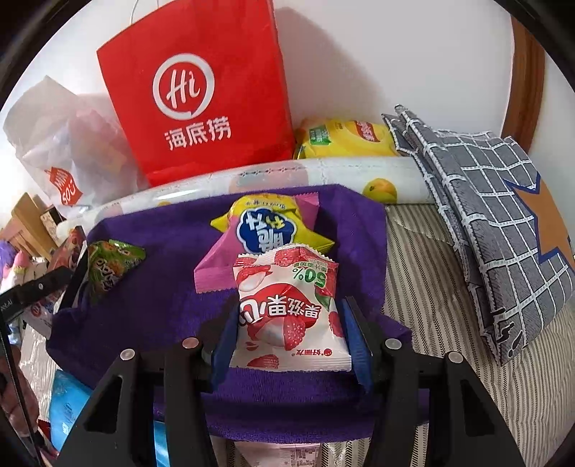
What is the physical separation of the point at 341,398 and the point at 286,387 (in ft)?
0.109

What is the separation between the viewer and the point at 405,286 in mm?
171

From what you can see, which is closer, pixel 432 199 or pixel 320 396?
pixel 320 396

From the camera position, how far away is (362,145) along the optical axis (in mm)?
257

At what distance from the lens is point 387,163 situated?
8.67 inches

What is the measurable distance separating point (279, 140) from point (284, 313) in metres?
0.205

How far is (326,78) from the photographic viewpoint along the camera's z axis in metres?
0.262

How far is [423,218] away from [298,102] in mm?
249

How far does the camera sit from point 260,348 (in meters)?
0.094

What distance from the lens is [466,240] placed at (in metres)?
0.151

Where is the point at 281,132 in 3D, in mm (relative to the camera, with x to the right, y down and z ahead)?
(-12, -128, 229)

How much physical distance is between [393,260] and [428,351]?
0.295ft

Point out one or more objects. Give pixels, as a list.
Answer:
- white wall (395, 54)
- grey checked cushion (496, 223)

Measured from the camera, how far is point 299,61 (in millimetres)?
243

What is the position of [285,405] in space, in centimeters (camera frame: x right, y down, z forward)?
(-0.4, 9.3, 10.4)

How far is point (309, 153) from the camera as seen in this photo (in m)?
0.252

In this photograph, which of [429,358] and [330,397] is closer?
[429,358]

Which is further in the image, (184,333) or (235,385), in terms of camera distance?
(184,333)
